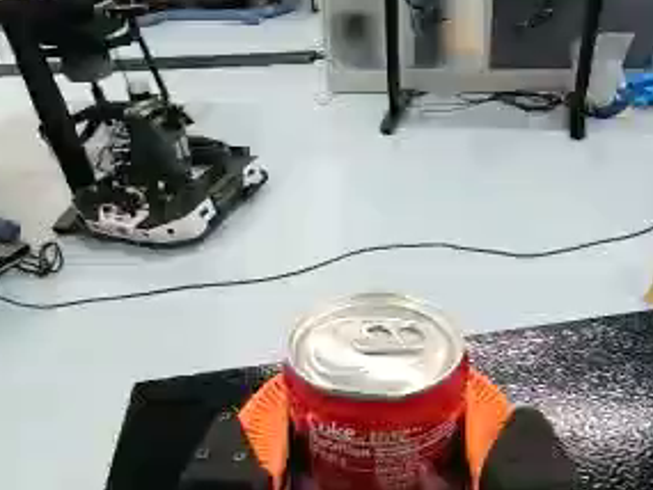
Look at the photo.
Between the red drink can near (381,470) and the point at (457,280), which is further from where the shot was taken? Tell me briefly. The point at (457,280).
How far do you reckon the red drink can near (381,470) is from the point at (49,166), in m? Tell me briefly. Just about 2.92m.
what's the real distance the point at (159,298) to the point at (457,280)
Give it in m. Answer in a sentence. I'd say 0.92m.
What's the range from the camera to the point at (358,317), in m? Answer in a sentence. The camera is 0.18m from the point at (358,317).
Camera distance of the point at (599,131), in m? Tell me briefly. 2.50m from the camera.
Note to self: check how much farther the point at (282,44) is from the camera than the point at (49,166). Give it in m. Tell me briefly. Around 1.43m deeper.
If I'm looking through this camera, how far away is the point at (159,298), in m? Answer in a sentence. It's about 1.73m away.
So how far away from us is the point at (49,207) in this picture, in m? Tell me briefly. Maybe 2.37m.
